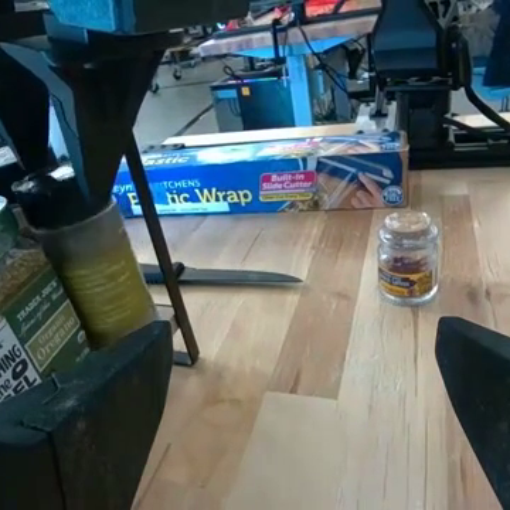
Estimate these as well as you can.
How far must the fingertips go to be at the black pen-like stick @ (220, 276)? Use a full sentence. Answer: Distance from the claw tips to the black pen-like stick @ (220, 276) is estimated at 0.286 metres.
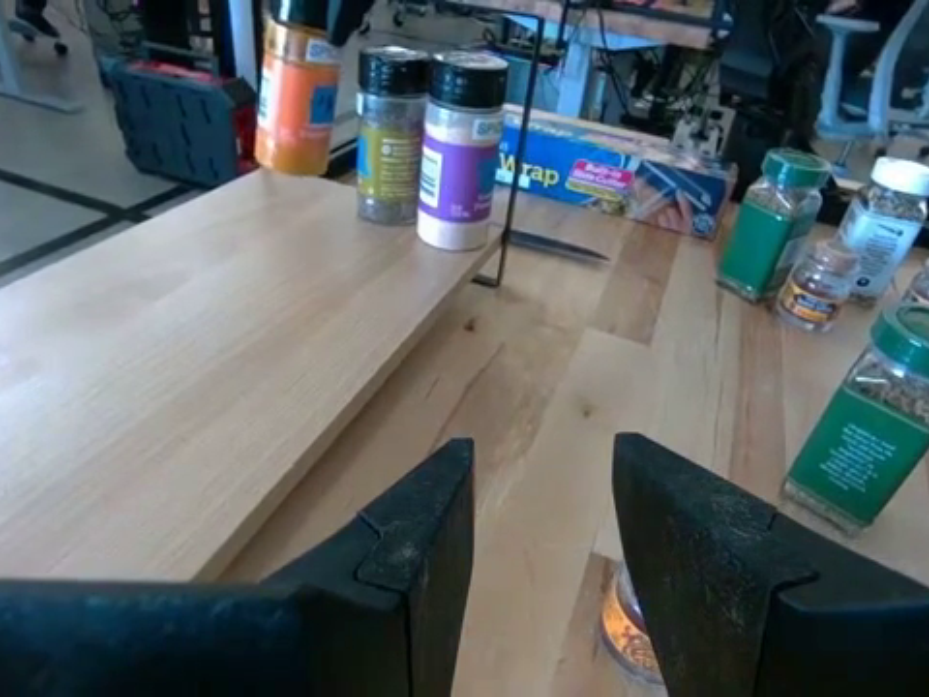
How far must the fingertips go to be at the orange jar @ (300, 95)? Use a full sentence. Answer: Distance from the claw tips to the orange jar @ (300, 95) is estimated at 0.342 metres.
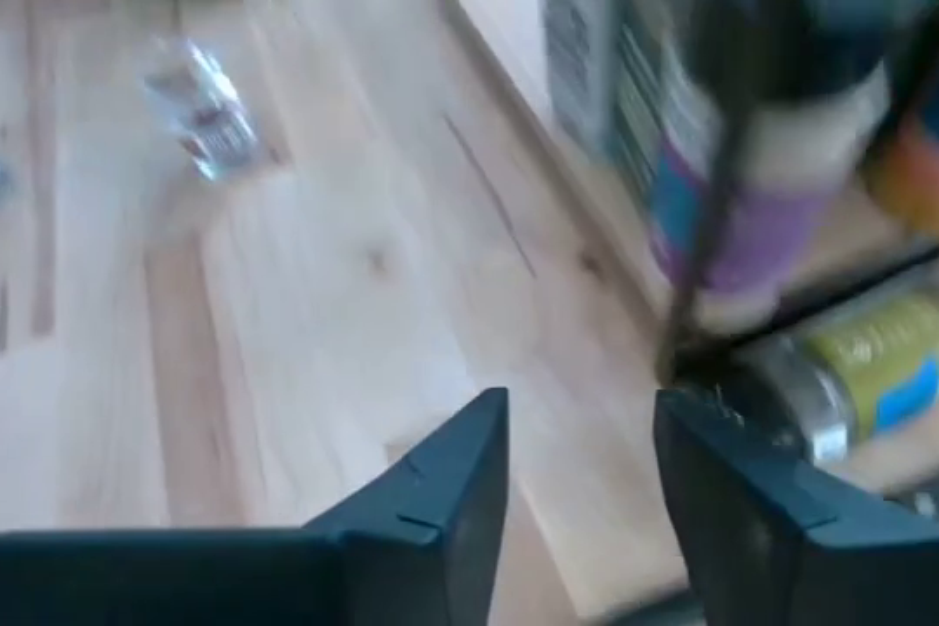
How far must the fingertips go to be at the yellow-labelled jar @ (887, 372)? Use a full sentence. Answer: Distance from the claw tips to the yellow-labelled jar @ (887, 372) is estimated at 0.128 metres.
